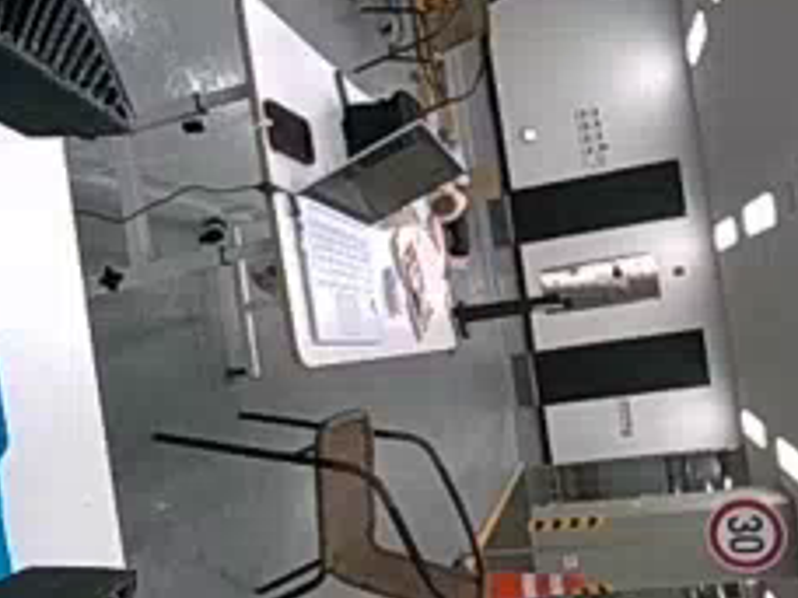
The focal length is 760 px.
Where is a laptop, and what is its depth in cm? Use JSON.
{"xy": [404, 166], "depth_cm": 130.3}
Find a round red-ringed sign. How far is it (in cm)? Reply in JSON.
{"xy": [743, 533], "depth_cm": 452.5}
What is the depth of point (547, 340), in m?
9.746
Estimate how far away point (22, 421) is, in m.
0.523
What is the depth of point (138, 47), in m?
2.149
